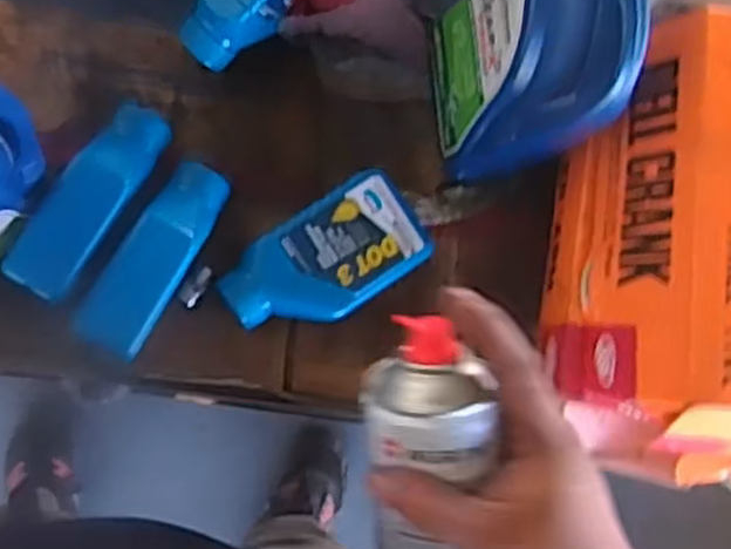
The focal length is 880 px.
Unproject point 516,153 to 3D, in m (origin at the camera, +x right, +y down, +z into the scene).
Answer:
(0.095, -0.078, 0.590)

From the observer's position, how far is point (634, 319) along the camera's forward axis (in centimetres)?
55.7

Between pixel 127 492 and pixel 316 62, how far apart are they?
79.2 centimetres

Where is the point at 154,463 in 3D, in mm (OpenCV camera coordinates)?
(-305, 271, 1216)

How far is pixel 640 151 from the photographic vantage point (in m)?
0.569

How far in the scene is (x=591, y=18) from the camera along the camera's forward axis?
0.523m

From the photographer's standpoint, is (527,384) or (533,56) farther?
(533,56)

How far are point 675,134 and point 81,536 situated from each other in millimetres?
441

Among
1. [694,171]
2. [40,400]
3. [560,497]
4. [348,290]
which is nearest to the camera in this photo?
[560,497]

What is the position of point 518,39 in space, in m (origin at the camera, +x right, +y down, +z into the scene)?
(0.089, -0.141, 0.549)

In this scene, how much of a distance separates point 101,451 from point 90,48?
752 millimetres

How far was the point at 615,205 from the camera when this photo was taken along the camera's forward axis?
0.581 meters

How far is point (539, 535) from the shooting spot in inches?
15.36

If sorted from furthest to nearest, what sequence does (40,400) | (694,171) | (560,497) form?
(40,400), (694,171), (560,497)

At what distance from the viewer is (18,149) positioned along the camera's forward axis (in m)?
0.477

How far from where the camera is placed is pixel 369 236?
59.6 centimetres

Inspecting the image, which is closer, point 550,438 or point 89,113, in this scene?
point 550,438

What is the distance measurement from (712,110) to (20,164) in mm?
399

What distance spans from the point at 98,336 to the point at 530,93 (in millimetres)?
304

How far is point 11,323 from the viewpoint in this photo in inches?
22.06

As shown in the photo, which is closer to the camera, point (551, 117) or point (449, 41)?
point (551, 117)

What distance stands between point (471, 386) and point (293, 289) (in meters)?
0.204

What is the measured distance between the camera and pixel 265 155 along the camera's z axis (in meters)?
0.626
